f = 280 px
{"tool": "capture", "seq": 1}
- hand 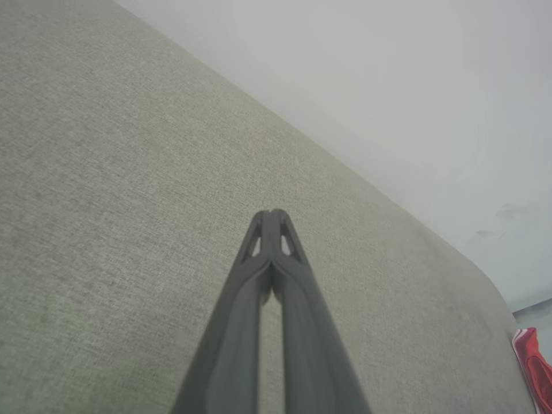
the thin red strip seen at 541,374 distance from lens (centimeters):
40.1
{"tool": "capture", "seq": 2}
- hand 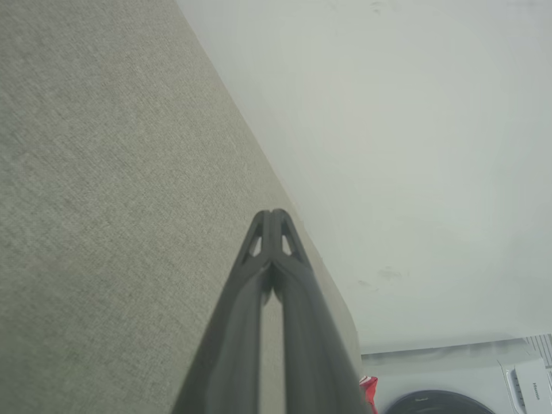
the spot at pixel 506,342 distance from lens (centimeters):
109.5
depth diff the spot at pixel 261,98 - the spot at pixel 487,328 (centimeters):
-44.7
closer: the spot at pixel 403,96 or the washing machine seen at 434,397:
spot at pixel 403,96
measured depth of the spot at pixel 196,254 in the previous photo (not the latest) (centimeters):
20.7
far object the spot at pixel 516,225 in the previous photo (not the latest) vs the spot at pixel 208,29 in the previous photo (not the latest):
spot at pixel 516,225 in the previous photo (not the latest)
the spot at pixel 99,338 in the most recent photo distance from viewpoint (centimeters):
15.5
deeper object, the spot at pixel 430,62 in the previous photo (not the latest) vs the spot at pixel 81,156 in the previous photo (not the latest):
spot at pixel 430,62 in the previous photo (not the latest)
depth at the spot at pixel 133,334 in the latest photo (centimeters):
17.2
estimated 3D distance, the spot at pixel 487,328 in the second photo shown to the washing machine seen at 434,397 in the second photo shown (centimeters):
33.4
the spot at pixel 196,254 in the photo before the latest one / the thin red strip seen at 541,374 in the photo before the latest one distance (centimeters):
54.5
